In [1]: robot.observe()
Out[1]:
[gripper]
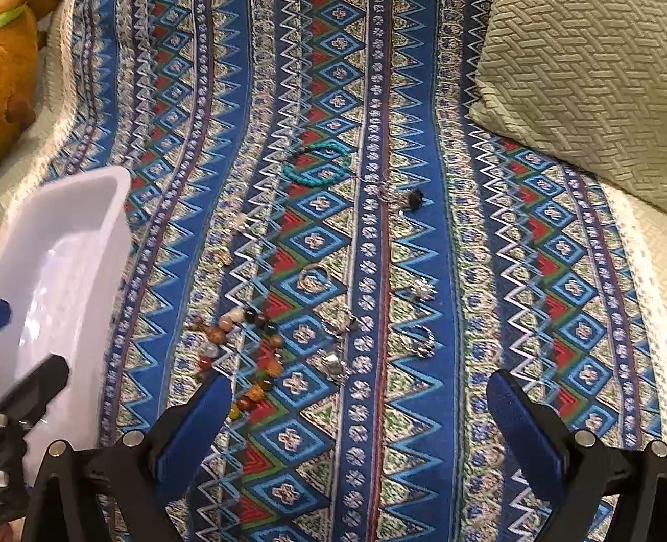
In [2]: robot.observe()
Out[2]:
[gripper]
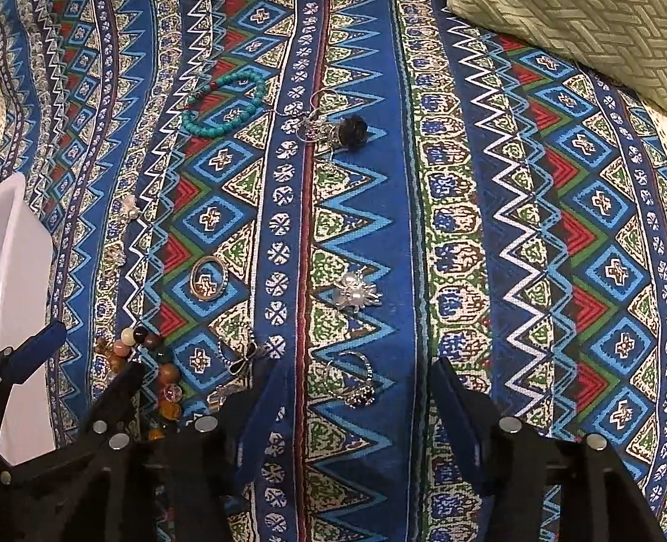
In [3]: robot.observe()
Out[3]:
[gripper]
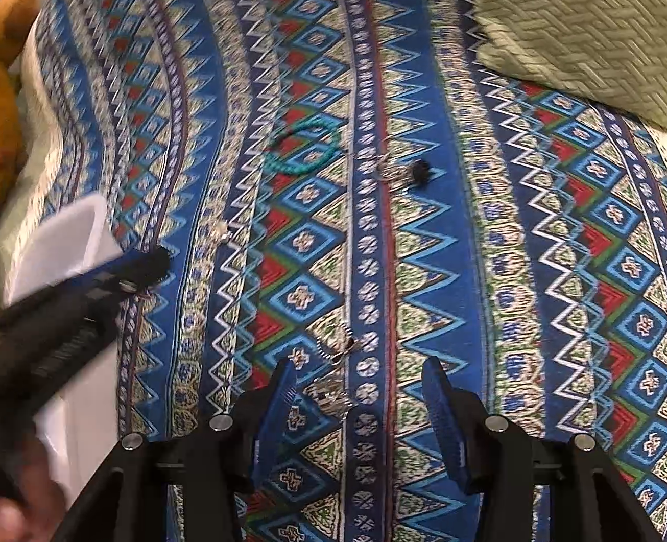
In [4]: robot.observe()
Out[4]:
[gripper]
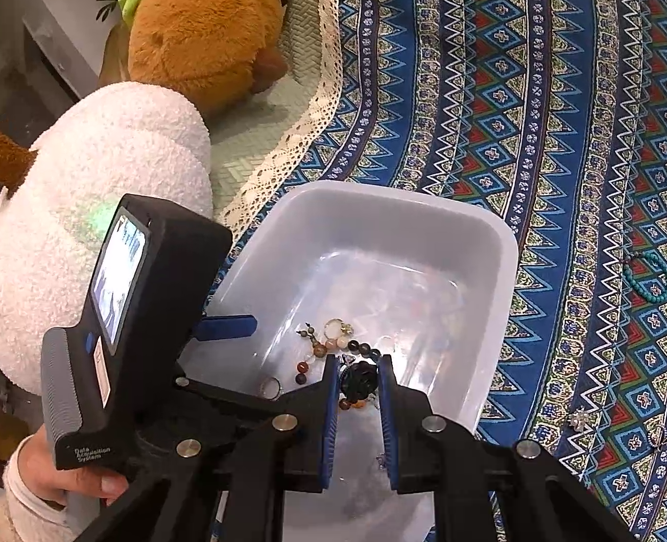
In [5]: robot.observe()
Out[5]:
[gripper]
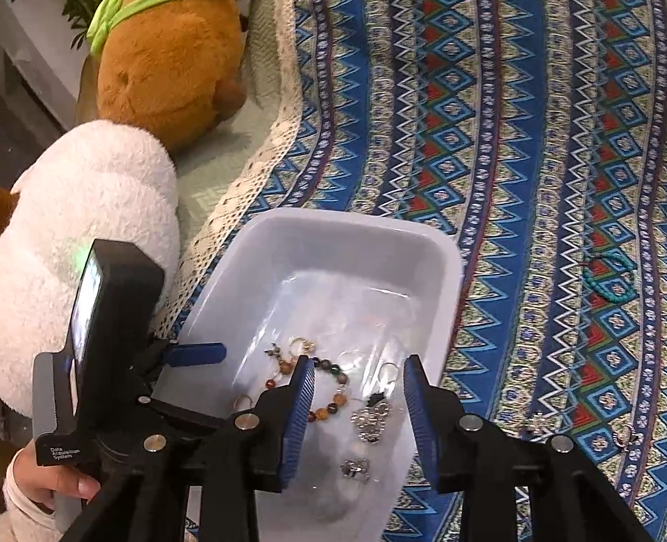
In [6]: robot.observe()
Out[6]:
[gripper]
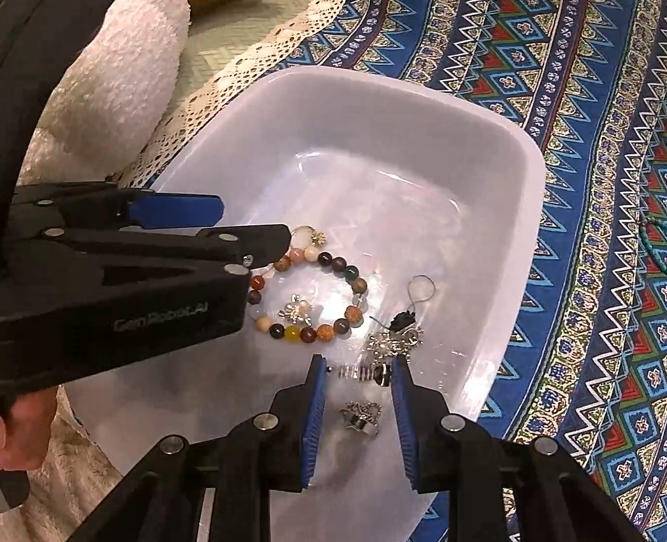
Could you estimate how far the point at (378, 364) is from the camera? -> The camera is 7.1 in from the point at (378, 364).
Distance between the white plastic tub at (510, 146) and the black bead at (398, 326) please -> Close to 5.3 in.
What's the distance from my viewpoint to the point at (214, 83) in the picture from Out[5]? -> Looks like 12.4 in.
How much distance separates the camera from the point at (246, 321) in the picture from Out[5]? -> The point at (246, 321) in the picture from Out[5] sits about 12.3 in away.
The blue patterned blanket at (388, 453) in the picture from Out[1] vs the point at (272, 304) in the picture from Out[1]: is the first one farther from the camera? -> No.
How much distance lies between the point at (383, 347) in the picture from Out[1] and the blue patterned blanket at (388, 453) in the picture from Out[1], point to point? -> Around 2.8 in.
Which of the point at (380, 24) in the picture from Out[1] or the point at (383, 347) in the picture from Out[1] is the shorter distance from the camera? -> It's the point at (383, 347) in the picture from Out[1].
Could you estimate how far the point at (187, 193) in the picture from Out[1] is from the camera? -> About 11.7 in from the camera.
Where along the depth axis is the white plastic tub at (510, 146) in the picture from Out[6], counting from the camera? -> The white plastic tub at (510, 146) in the picture from Out[6] sits about 6.4 in away.
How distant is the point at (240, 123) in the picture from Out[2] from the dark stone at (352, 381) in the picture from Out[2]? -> Roughly 6.3 in in a straight line.
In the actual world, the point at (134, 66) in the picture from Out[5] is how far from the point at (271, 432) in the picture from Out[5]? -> approx 16.0 in
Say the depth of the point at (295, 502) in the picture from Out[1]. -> Estimated at 6.2 in.
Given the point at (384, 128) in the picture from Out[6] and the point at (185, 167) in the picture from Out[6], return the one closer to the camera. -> The point at (185, 167) in the picture from Out[6], it seems.
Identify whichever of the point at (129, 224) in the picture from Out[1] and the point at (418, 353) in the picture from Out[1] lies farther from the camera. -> the point at (129, 224) in the picture from Out[1]
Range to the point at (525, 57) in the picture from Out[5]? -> 9.2 in from the camera.
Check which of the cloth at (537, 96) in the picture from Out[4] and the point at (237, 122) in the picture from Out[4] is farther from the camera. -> My answer is the point at (237, 122) in the picture from Out[4].
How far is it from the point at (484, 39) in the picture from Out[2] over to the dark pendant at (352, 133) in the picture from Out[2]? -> approx 5.3 in
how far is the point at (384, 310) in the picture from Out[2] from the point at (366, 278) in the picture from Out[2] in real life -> Looks like 0.6 in.
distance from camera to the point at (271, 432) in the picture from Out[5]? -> The point at (271, 432) in the picture from Out[5] sits about 2.9 in away.
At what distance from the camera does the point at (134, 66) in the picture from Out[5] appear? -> It's 10.2 in away.
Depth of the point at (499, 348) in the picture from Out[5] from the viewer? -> Somewhere near 9.3 in.
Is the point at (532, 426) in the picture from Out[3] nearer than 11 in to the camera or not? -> Yes.
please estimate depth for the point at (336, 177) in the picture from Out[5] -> Around 15.5 in.
